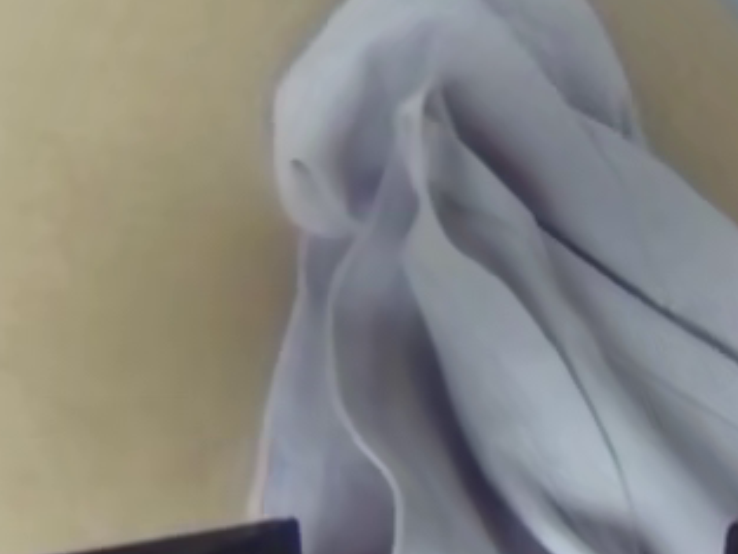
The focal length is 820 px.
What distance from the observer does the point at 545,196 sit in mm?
203

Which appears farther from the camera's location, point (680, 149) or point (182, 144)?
point (680, 149)

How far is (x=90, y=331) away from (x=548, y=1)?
0.154 meters

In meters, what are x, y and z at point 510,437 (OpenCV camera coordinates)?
(0.030, 0.035, 0.171)

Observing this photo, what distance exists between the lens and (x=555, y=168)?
202 millimetres

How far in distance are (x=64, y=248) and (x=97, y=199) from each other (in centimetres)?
1.2

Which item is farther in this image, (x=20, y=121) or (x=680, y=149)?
(x=680, y=149)

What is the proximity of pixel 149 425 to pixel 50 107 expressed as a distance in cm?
6.6

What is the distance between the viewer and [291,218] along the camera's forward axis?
0.591ft

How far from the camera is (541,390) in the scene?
173mm

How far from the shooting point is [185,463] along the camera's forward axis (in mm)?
159

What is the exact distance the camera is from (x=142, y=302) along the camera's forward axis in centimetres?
15.9

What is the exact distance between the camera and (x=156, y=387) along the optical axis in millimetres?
158

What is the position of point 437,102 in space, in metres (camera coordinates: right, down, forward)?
(0.015, -0.041, 0.190)

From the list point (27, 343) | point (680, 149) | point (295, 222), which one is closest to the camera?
point (27, 343)

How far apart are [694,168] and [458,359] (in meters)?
0.162

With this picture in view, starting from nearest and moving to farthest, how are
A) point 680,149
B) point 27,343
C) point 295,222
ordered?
1. point 27,343
2. point 295,222
3. point 680,149

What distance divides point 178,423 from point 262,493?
0.023m

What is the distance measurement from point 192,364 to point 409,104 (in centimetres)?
7.7

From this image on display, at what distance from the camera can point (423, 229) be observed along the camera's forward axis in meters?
0.173

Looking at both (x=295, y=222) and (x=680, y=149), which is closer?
(x=295, y=222)

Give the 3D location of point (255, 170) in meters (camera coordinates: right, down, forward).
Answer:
(-0.025, -0.023, 0.177)

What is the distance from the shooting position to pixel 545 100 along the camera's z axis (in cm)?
20.1
